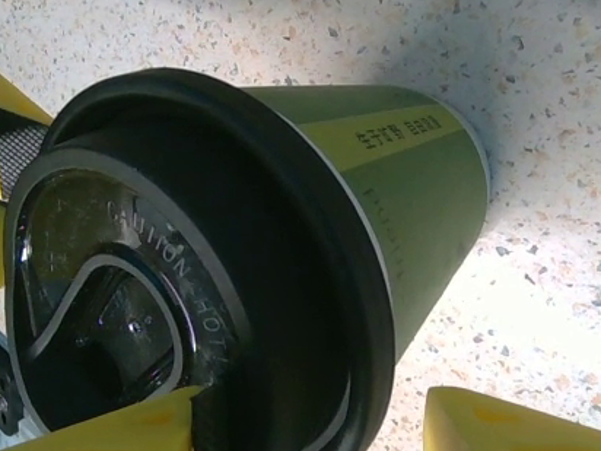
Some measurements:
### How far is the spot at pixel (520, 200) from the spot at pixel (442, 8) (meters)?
Around 0.064 meters.

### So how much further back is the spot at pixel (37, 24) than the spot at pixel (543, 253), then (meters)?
Around 0.117 meters.

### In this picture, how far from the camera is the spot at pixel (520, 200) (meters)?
Around 0.176 meters.

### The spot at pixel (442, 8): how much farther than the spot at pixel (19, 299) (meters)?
Around 0.051 meters.

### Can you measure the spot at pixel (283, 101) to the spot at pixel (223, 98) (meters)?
Around 0.019 meters.

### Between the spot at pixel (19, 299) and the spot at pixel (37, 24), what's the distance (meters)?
Around 0.225 meters.

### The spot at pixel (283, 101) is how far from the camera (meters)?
Around 0.108 meters.

